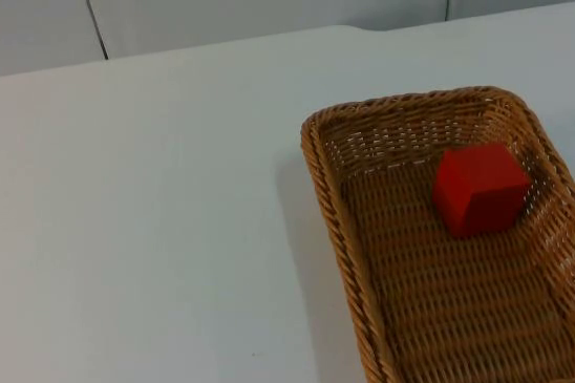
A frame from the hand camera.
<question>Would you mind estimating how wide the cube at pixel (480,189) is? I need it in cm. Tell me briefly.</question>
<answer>For the cube at pixel (480,189), the width is 7.5 centimeters.</answer>
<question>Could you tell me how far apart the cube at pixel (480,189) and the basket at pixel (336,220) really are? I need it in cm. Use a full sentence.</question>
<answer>The distance separating the cube at pixel (480,189) and the basket at pixel (336,220) is roughly 10.8 centimeters.</answer>
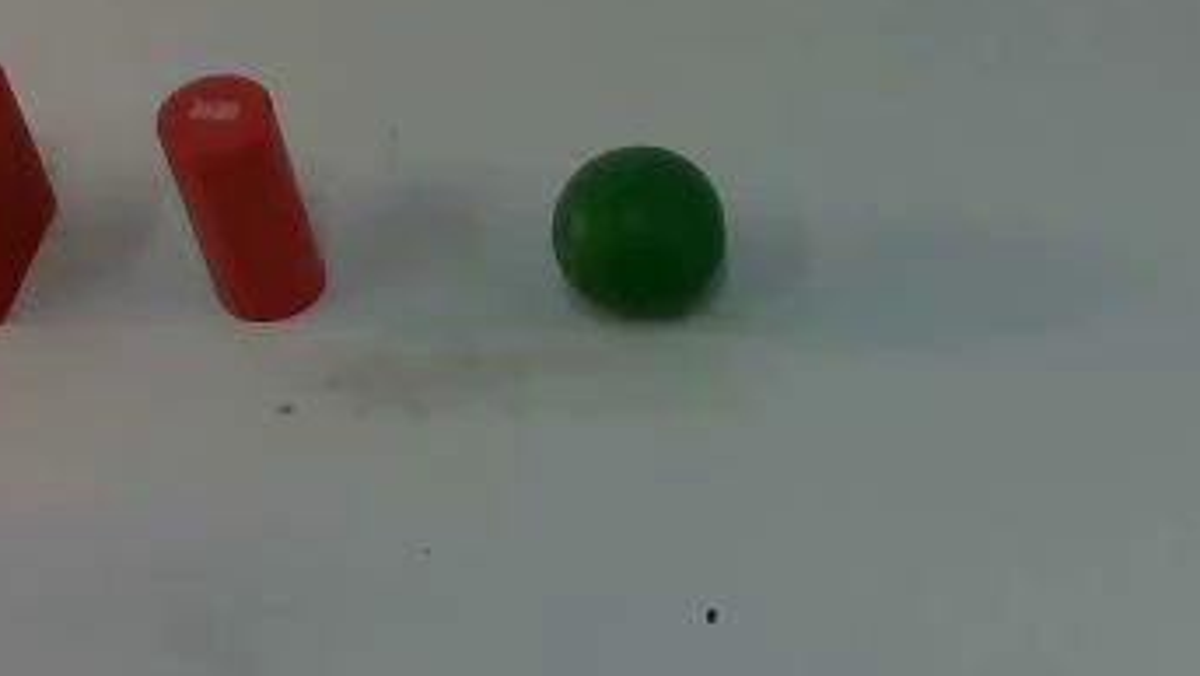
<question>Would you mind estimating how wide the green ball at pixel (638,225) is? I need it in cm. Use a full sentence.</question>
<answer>For the green ball at pixel (638,225), the width is 4.4 centimeters.</answer>
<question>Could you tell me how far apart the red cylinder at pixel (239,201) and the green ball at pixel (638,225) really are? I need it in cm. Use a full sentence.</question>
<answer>The distance separating the red cylinder at pixel (239,201) and the green ball at pixel (638,225) is roughly 9.9 centimeters.</answer>
